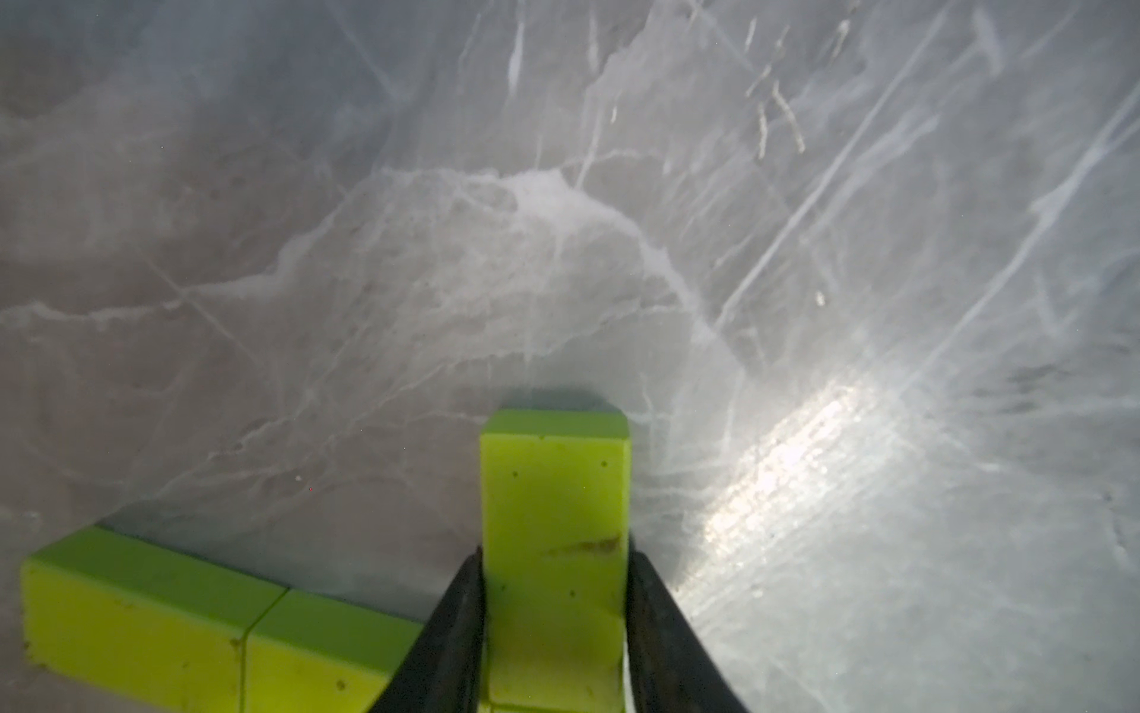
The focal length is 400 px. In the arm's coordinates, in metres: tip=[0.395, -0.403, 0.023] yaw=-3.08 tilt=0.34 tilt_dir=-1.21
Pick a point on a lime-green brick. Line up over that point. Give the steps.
Lime-green brick: pixel (556, 482)
Where the gripper would land: (557, 576)
Error right in the picture ≈ 0.002 m
Error up in the picture ≈ 0.028 m
Picture right, in the arm's axes = (cos(yaw), sin(yaw)) = (cos(-3.08), sin(-3.08)) = (-0.998, -0.062)
Picture up, in the arm's axes = (-sin(yaw), cos(yaw)) = (0.062, -0.998)
Move = error right · picture right + error up · picture up = 0.002 · (-0.998, -0.062) + 0.028 · (0.062, -0.998) = (0.000, -0.028) m
Target = tip + move = (0.395, -0.403) + (0.000, -0.028) = (0.395, -0.431) m
Length of the move = √(0.000² + (-0.028)²) = 0.028 m
Lined up before moving (within 0.02 m)? 0.028 ≥ 0.02, so no
